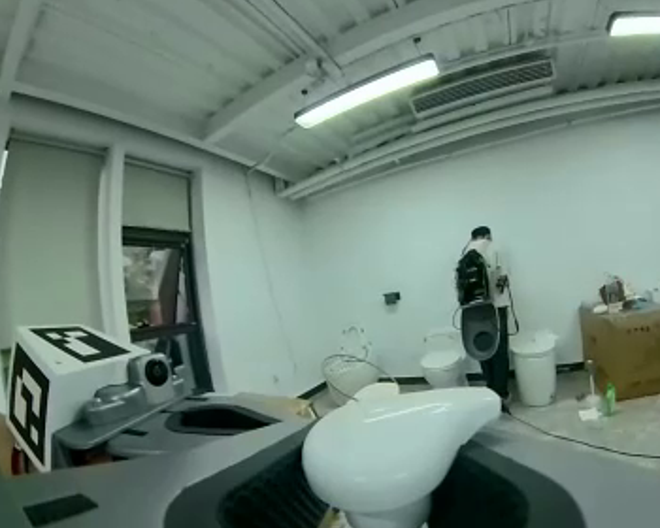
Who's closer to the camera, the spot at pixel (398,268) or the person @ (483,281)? When the spot at pixel (398,268) and the person @ (483,281) are compared by distance to the camera, the closer is the person @ (483,281).
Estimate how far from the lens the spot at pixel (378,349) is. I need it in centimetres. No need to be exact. Measured from the camera, the spot at pixel (378,349) is 315cm away.
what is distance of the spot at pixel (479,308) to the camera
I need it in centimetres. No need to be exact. From the viewpoint of this photo, the spot at pixel (479,308) is 202cm away.
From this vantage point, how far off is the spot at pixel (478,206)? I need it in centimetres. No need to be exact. The camera is separated from the spot at pixel (478,206) by 260cm.
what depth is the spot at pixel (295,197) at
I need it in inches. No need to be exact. The spot at pixel (295,197) appears at a camera distance of 139in.
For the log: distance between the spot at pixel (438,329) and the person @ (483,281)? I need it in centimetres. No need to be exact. The distance separating the spot at pixel (438,329) and the person @ (483,281) is roughly 92cm.
